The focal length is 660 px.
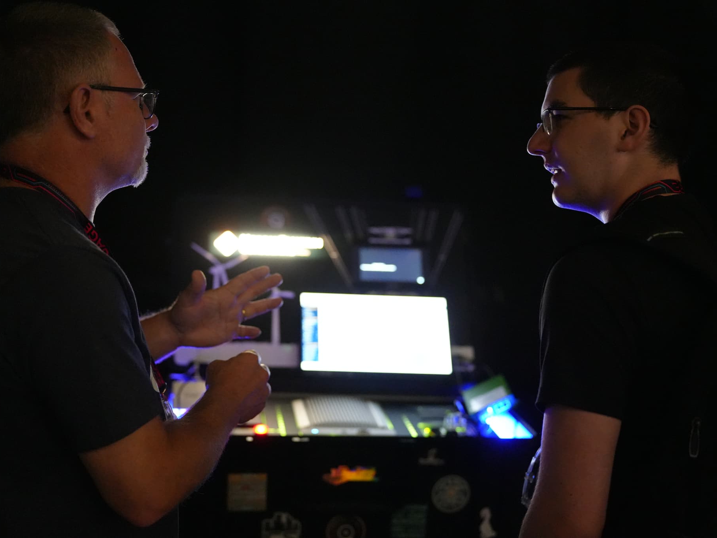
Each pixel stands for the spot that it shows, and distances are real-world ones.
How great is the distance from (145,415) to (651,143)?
1.02 metres

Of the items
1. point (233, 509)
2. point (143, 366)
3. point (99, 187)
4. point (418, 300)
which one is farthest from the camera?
point (418, 300)

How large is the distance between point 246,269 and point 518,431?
3.58 feet

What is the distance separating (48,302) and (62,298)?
0.07 ft

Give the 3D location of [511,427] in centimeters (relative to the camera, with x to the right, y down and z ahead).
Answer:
(47, 48, 201)

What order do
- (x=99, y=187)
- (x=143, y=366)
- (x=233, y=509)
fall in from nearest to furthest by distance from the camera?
(x=143, y=366), (x=99, y=187), (x=233, y=509)

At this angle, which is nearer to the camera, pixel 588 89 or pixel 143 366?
pixel 143 366

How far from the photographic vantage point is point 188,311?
1.57 meters

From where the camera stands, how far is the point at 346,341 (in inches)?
88.9

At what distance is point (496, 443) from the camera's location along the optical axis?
191 centimetres

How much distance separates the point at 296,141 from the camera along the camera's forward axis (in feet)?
8.81

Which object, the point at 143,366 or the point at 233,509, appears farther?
the point at 233,509

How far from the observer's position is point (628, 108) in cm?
126

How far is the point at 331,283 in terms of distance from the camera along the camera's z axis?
2.36 meters

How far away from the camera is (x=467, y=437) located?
191cm

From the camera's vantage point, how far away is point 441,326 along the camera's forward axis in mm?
2321

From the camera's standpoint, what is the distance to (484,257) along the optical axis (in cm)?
271

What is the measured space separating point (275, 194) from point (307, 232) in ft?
0.61

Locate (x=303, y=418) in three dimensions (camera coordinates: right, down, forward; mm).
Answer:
(-167, 456, 2001)

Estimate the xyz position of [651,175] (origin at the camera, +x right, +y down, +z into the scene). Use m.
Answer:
(0.56, -0.18, 1.25)

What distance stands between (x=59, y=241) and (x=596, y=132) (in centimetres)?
98

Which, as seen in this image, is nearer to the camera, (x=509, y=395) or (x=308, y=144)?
(x=509, y=395)

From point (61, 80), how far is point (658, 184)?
1079 millimetres
